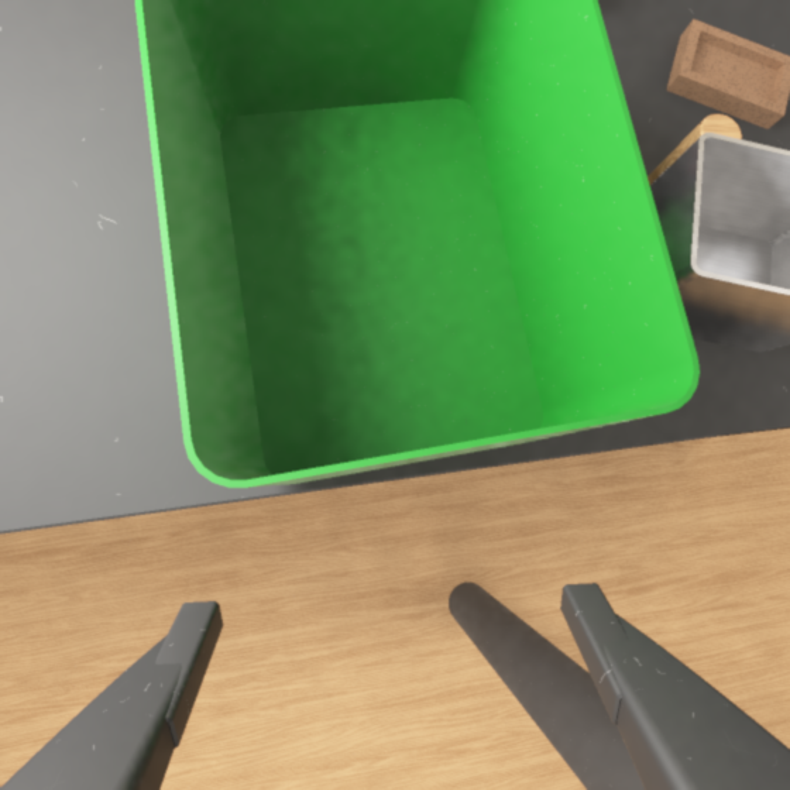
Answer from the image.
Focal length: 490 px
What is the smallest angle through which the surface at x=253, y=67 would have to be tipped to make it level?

90°

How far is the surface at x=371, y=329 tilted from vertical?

90°

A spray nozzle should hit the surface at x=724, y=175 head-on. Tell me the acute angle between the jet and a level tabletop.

0°

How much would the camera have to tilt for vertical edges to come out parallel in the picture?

79°

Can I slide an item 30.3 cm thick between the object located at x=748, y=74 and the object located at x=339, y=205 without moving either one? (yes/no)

No

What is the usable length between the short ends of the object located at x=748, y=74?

7.9 cm

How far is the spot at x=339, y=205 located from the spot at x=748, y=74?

37.8 cm

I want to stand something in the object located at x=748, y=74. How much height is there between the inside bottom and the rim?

0.8 cm

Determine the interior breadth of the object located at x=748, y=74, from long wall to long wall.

4.3 cm

